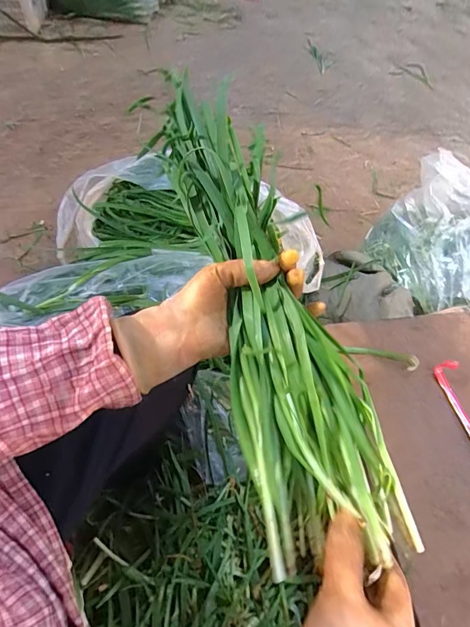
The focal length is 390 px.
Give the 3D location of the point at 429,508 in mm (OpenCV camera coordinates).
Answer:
(211, 211, 420)

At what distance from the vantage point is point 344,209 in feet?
4.178

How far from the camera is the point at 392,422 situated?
0.473 metres

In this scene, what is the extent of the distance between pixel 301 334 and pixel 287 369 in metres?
0.030

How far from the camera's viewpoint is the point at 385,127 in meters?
1.555

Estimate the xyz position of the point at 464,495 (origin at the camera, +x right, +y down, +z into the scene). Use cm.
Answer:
(25.4, 20.1, 42.9)

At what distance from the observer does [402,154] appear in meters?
1.457

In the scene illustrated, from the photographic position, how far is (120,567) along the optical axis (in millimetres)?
475

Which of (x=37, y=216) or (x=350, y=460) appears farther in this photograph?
(x=37, y=216)

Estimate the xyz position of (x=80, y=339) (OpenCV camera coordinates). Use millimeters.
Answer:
(-127, 21, 319)

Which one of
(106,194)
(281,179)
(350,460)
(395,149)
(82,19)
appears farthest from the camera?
(82,19)

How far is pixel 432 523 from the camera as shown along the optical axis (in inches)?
16.24

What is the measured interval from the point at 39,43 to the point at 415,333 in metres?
1.950

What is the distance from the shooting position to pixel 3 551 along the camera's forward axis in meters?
0.318

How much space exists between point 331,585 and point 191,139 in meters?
0.389

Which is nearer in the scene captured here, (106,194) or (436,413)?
(436,413)

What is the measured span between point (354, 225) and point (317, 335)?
1.028 metres

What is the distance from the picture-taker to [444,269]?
0.828 m

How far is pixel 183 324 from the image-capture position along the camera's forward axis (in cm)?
33.9

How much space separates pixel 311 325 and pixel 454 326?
36.4 centimetres

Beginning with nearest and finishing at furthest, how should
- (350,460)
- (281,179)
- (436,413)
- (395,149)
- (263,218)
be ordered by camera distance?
(350,460) → (263,218) → (436,413) → (281,179) → (395,149)

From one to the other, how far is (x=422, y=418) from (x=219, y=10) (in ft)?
7.753

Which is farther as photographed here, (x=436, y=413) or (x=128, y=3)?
(x=128, y=3)
